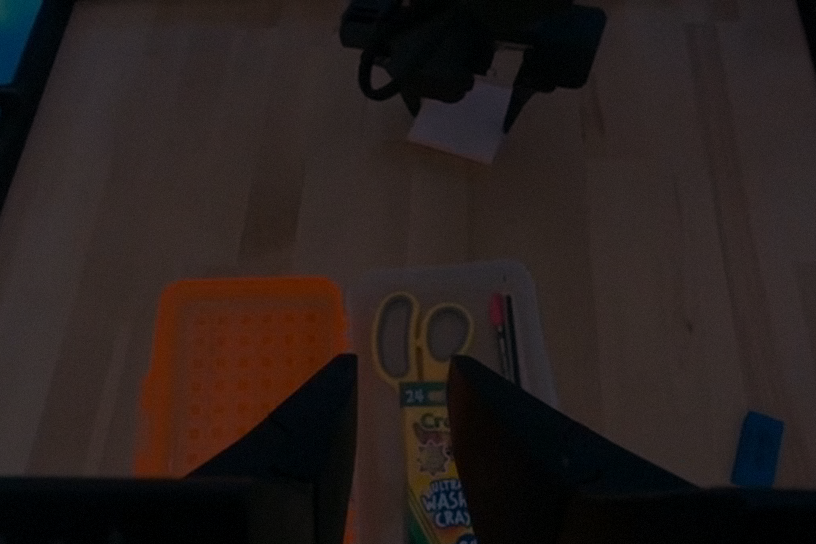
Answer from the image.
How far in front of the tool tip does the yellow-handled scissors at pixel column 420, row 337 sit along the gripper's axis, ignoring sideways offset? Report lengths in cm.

roughly 24.8 centimeters

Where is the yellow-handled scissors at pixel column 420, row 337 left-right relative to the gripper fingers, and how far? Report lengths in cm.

right by 3.5 centimeters

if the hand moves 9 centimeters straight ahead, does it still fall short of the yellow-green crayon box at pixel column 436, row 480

yes

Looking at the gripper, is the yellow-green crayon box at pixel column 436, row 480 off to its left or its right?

right

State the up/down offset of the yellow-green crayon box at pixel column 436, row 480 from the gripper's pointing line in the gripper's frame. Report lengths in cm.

down by 16.1 centimeters

